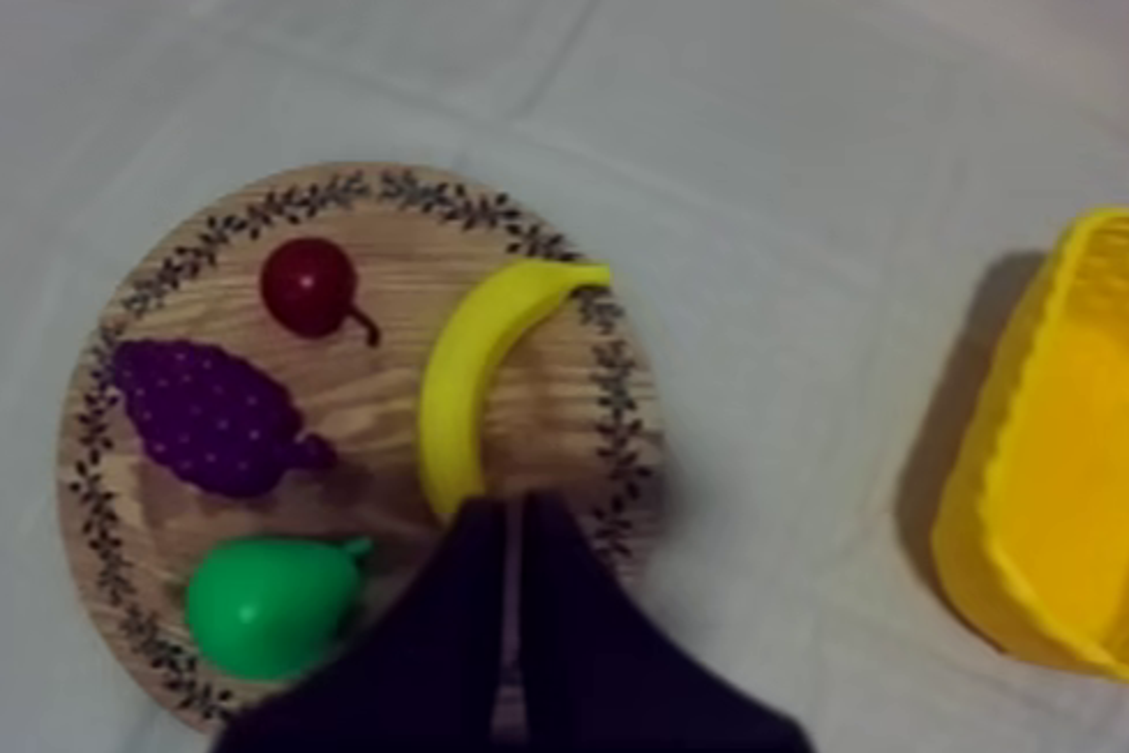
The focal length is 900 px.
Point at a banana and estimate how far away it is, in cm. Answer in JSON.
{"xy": [529, 287], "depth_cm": 41.3}
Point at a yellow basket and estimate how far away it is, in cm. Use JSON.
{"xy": [1116, 500], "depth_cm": 42.3}
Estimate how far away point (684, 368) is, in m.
0.44
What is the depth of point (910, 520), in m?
0.42
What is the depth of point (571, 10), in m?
0.50
